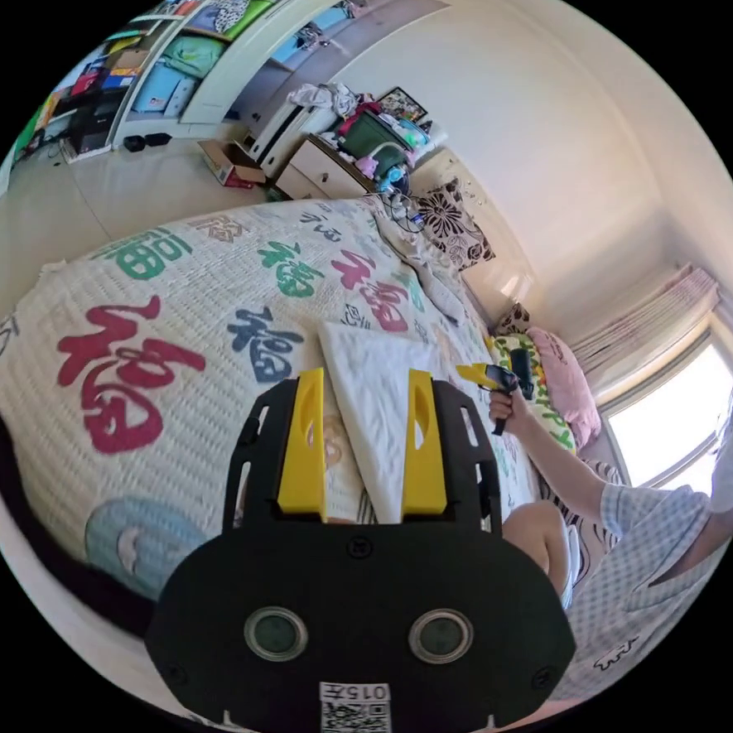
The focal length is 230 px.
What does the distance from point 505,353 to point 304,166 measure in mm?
1634

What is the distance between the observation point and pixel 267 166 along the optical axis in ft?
3.49

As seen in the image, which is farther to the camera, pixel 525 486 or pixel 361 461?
pixel 525 486

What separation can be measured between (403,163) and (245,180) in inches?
39.11

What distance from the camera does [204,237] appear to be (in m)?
0.22

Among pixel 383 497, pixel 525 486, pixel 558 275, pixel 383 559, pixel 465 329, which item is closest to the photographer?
pixel 383 559

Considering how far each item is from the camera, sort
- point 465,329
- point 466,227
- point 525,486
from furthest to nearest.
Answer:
point 466,227 → point 465,329 → point 525,486

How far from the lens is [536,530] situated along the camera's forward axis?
30.8 centimetres

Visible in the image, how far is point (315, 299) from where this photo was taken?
1.029ft

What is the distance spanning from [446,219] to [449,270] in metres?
0.37

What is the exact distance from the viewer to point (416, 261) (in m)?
0.77

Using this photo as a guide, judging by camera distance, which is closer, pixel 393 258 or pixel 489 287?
pixel 393 258

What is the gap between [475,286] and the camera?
5.700ft

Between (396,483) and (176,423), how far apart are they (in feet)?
0.73

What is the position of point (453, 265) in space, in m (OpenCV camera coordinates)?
(0.519, -0.600, 1.252)

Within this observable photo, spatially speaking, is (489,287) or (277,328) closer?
(277,328)

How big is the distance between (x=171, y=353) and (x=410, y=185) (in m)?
1.78

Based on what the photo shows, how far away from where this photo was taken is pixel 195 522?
0.11 metres

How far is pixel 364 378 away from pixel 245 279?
0.19 meters

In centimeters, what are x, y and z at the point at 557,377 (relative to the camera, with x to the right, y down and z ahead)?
(119.9, 7.0, 116.3)

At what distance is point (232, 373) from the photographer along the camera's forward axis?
0.598 ft

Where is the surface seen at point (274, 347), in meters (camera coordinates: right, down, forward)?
(-0.095, -0.020, 0.229)

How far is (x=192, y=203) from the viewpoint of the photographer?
0.74 meters
